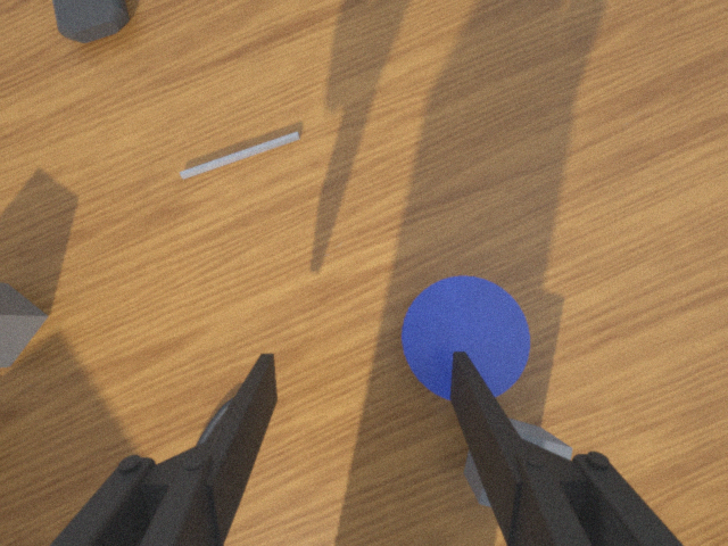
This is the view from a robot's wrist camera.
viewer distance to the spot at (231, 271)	186 millimetres
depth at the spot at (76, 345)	186 millimetres
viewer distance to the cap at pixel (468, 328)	162 millimetres
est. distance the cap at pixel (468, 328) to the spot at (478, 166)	82 millimetres
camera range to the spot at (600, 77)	188 millimetres
